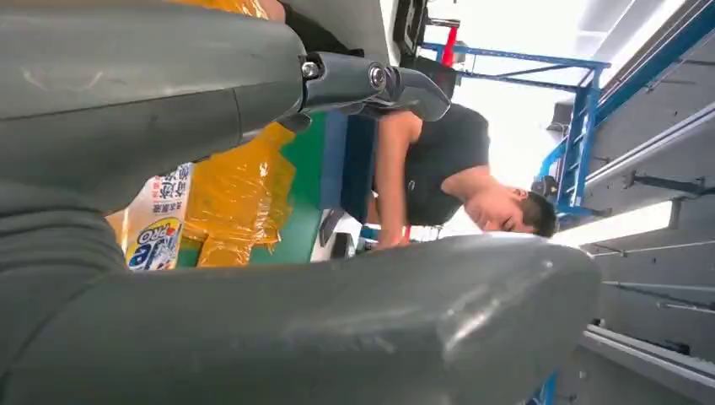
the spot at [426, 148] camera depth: 1.029 metres
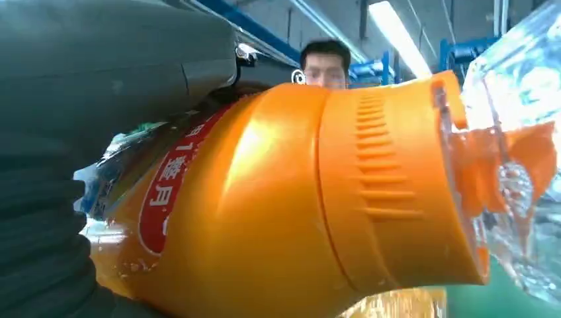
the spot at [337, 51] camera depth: 0.739 metres
